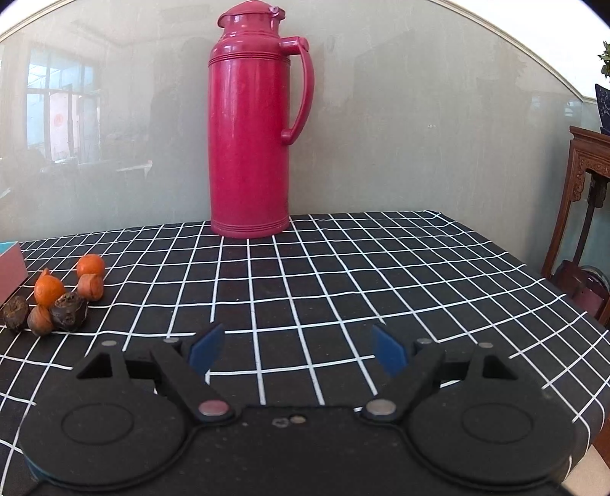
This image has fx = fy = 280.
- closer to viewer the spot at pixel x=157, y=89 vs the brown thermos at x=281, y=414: Not in view.
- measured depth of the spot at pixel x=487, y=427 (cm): 4.3
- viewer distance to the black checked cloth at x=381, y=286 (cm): 31.1
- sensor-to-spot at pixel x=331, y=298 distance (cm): 28.8
